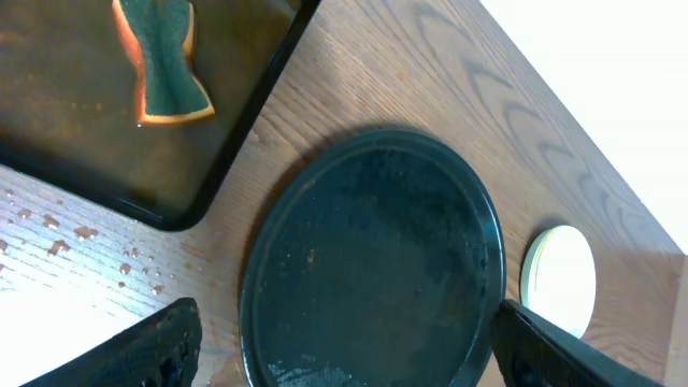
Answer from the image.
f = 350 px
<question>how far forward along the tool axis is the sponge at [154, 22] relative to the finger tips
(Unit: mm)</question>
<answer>Approx. 215 millimeters</answer>
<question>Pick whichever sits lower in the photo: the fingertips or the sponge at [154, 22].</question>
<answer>The fingertips</answer>
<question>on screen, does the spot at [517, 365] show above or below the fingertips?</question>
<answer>Below</answer>
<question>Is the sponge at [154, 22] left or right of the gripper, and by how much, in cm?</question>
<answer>14.2 centimeters left</answer>
